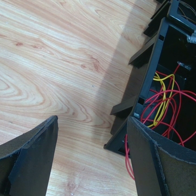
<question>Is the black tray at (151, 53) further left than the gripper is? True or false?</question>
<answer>False.</answer>
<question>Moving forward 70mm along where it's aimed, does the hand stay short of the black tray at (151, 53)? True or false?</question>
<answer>True.</answer>
